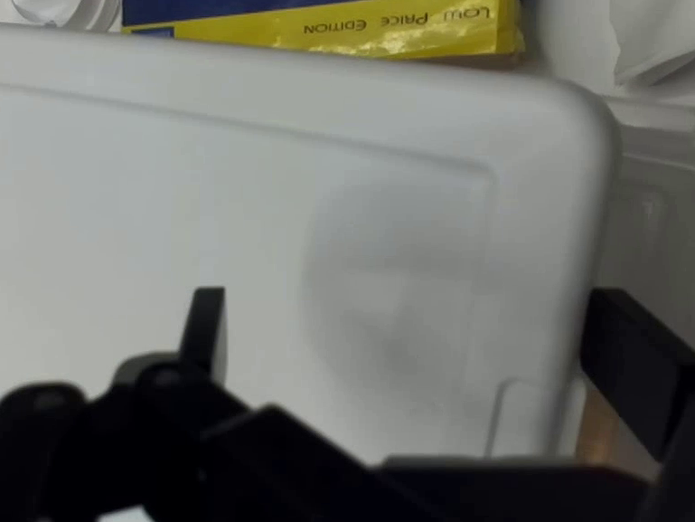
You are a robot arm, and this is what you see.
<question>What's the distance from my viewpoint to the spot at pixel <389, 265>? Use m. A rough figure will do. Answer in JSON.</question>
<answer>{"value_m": 0.18}</answer>
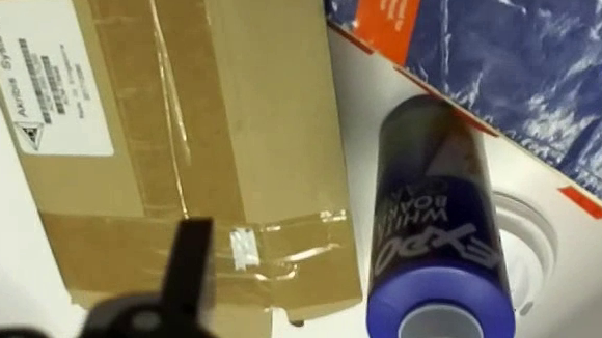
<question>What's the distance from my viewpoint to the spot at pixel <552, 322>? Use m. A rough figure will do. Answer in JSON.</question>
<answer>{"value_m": 0.43}</answer>
